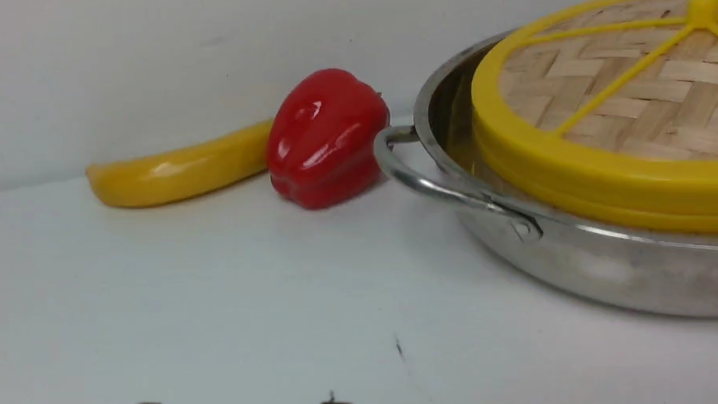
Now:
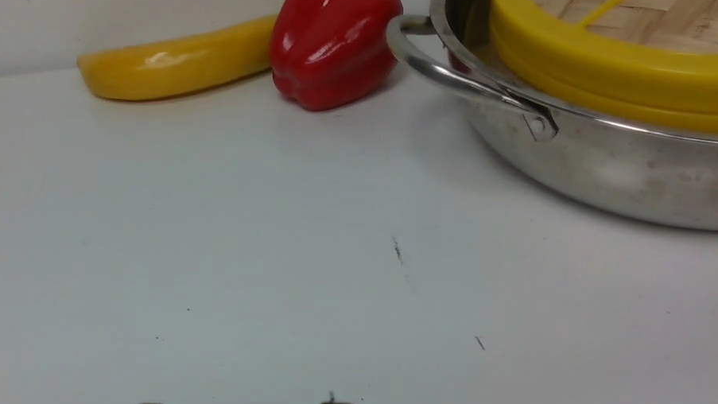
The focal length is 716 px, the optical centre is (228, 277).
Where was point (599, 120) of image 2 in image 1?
[579, 227]
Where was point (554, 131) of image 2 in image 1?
[539, 234]
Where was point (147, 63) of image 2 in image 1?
[152, 172]
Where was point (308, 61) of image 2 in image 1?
[303, 167]
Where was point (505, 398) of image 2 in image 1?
out of view
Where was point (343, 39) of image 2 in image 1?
[334, 145]
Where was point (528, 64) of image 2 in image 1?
[510, 168]
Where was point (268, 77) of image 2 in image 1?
[265, 179]
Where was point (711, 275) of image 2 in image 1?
[704, 364]
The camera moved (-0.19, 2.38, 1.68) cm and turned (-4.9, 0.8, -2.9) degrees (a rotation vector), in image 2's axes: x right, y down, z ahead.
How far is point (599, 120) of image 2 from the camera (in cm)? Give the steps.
Same point in image 1: (579, 227)
Lens distortion: small
With the camera's turn undone = (579, 227) rotated by (4.9, -0.8, 2.9) degrees = (573, 183)
Parallax in y = 183 - 120 = 63 px
Pixels from centre = 183 - 277 = -94 px
Depth = (focal length * move down - pixels from centre * move ahead) / parallax = (716 * 2.38 - (-94) * 1.68) / 63 = (1704.08 - (-157.92)) / 63 = 1862 / 63 = 29.6 cm
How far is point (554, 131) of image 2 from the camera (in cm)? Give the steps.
Same point in image 1: (539, 234)
Lens distortion: small
With the camera's turn undone = (539, 234) rotated by (4.9, -0.8, 2.9) degrees = (533, 188)
Parallax in y = 188 - 131 = 57 px
Pixels from centre = 188 - 277 = -89 px
Depth = (focal length * move down - pixels from centre * move ahead) / parallax = (716 * 2.38 - (-89) * 1.68) / 57 = (1704.08 - (-149.52)) / 57 = 1853.6 / 57 = 32.5 cm
